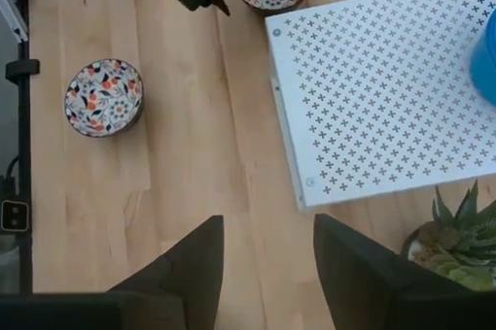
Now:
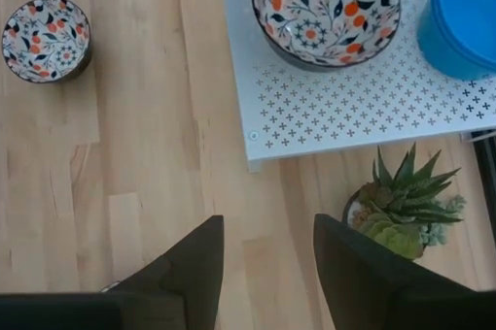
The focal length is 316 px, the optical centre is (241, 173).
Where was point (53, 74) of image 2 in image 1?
[108, 127]
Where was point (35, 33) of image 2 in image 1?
[92, 91]
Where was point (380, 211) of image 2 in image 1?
[445, 252]
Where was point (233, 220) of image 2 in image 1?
[287, 264]
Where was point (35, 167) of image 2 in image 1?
[91, 215]
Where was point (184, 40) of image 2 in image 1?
[228, 88]
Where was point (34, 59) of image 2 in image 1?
[91, 115]
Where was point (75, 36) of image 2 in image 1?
[127, 91]
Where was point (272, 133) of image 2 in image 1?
[330, 178]
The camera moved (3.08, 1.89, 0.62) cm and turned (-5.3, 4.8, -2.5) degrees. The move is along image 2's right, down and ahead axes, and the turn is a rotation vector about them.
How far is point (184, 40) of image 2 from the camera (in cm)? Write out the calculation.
Same point in image 1: (228, 88)
Lens distortion: small
Without the rotation = (228, 88) rotated by (5.3, -4.8, 2.5) degrees = (205, 54)
Disparity in x = 205 - 184 = 21 px
Pixels from centre = 205 - 241 = -36 px
Depth = (focal length · move right - pixels from centre · move ahead) / disparity = (316 · 3.08 - (-36) · 0.62) / 21 = (973.28 - (-22.32)) / 21 = 995.6 / 21 = 47.4 cm
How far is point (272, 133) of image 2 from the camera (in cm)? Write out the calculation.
Same point in image 1: (330, 178)
Lens distortion: small
Without the rotation = (330, 178) rotated by (5.3, -4.8, 2.5) degrees = (303, 152)
Disparity in x = 303 - 272 = 31 px
Pixels from centre = 303 - 241 = 62 px
Depth = (focal length · move right - pixels from centre · move ahead) / disparity = (316 · 3.08 - 62 · 0.62) / 31 = (973.28 - 38.44) / 31 = 934.84 / 31 = 30.2 cm
